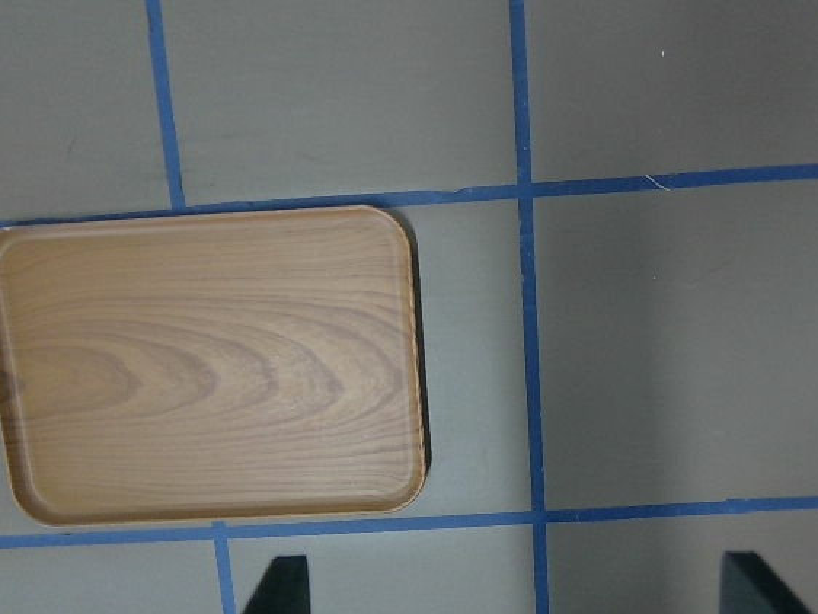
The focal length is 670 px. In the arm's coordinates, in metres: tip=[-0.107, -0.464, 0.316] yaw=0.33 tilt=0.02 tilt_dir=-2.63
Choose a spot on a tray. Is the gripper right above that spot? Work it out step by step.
Tray: at (213, 365)
Spot straight below the gripper: (487, 354)
Gap right in the image ≈ -0.199 m
Gap up in the image ≈ -0.005 m
Image right, in the arm's axes = (cos(yaw), sin(yaw)) = (cos(0.33), sin(0.33)) = (0.946, 0.324)
Image up, in the arm's axes = (-sin(yaw), cos(yaw)) = (-0.324, 0.946)
Move = gap right · image right + gap up · image up = -0.199 · (0.946, 0.324) + (-0.005) · (-0.324, 0.946) = (-0.187, -0.069) m
New position = tip + move = (-0.107, -0.464) + (-0.187, -0.069) = (-0.294, -0.533) m
Length of the move = √((-0.187)² + (-0.069)²) = 0.199 m
Lined up (within 0.02 m)? 0.199 ≥ 0.02, so no
